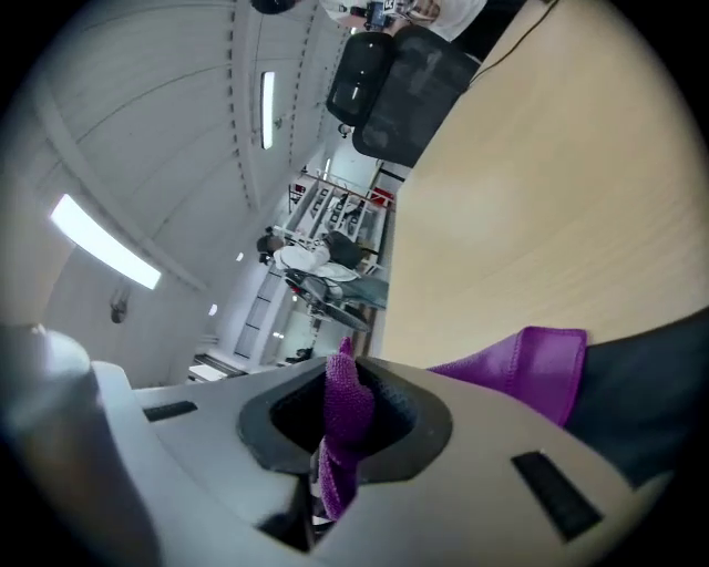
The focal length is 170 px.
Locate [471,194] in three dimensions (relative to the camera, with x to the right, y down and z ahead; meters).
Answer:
(0.181, -0.128, 0.207)

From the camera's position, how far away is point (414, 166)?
505 millimetres

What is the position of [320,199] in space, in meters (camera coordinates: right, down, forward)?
(-0.671, -1.704, 3.378)

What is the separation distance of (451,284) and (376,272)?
2.926m

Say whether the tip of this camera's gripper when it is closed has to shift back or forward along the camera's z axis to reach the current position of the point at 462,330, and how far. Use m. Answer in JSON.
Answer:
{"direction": "forward", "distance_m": 0.056}

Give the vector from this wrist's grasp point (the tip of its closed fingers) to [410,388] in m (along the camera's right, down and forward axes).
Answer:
(0.034, -0.002, -0.039)

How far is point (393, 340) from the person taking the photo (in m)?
0.301

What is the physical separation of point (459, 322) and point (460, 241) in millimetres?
114

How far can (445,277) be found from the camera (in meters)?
0.221

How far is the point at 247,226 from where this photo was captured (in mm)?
2974

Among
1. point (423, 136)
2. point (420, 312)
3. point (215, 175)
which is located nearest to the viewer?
point (420, 312)

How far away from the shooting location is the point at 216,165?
168.2 cm

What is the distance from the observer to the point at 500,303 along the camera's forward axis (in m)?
0.128

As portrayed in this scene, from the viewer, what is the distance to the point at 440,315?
207mm

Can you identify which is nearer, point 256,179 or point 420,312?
point 420,312

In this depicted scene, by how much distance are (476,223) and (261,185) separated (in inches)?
152.19

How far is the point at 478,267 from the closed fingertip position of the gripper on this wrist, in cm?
17.8

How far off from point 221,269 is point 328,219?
7.493ft

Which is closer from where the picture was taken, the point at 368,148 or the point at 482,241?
the point at 482,241

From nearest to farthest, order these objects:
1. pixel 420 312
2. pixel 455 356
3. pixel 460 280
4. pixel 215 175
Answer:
pixel 455 356 < pixel 460 280 < pixel 420 312 < pixel 215 175

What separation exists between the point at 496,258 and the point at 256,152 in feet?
11.591

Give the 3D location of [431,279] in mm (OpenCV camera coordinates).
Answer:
(127, 1, 253)

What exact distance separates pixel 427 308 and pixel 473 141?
12.57 inches

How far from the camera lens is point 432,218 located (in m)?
0.306

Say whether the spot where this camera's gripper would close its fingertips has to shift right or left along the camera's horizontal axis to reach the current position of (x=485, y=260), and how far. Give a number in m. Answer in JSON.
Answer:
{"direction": "right", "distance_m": 0.158}

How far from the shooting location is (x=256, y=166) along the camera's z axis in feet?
8.113

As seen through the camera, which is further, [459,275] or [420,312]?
[420,312]
